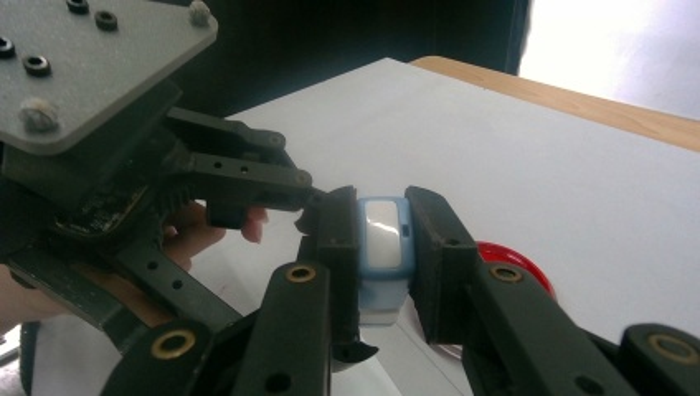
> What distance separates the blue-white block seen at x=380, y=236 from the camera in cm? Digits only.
9.1
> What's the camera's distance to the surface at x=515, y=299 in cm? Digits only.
6.3
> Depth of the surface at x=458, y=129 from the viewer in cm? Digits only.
38.3
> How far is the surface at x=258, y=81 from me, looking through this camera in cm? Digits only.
119.9
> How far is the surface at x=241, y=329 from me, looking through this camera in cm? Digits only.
6.3
